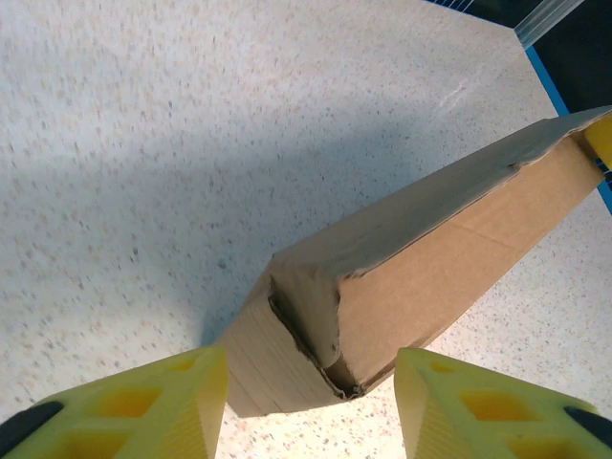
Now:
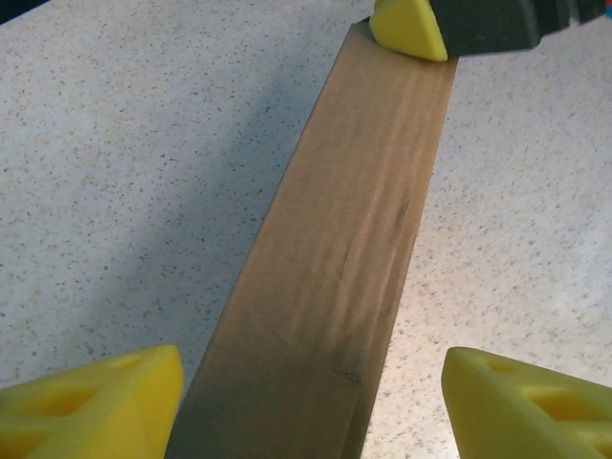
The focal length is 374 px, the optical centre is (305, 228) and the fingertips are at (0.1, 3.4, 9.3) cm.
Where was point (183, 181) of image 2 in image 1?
[331, 134]
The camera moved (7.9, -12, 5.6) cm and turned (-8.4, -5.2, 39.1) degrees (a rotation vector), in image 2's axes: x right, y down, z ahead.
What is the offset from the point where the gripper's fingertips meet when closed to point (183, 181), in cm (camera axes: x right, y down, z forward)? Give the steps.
In image 1: (331, 134)
Lens distortion: small
Corrected for the turn = (331, 134) rotated by (8.4, 5.2, -39.1) degrees = (277, 70)
Shift in y = 70 − 181 = -111 px
Pixels from centre = 70 − 228 = -158 px
Depth = (focal length × move down − pixels from centre × move ahead) / shift = (374 × (-12) − (-158) × 5.6) / (-111) = (-4488 − (-884.8)) / (-111) = -3603.2 / (-111) = 32.5 cm
Right of the camera ≈ -10.7 cm
Down from the camera ≈ -4.2 cm
From the fingertips = (right, down, depth) − fingertips = (-10.7, -4.2, 32.5) − (0.1, 3.4, 9.3) = (-10.8, -7.6, 23.2) cm
Between the fingers? no
